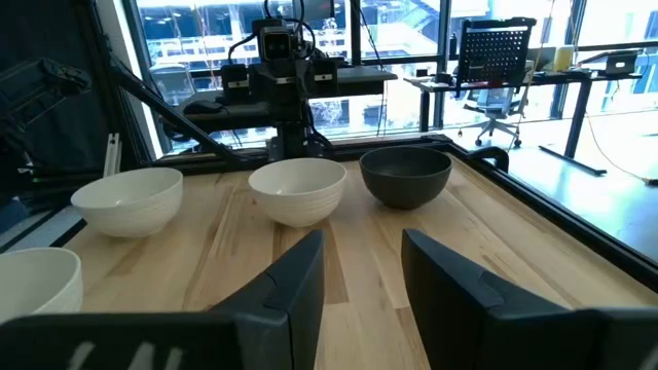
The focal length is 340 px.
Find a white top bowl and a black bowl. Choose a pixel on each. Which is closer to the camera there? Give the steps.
White top bowl: pixel (39, 270), depth ≈ 35.1 cm
Black bowl: pixel (414, 183), depth ≈ 49.6 cm
Compare the depths: 35.1 < 49.6
Answer: white top bowl
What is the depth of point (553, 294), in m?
0.361
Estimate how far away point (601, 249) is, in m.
0.416
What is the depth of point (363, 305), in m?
0.361
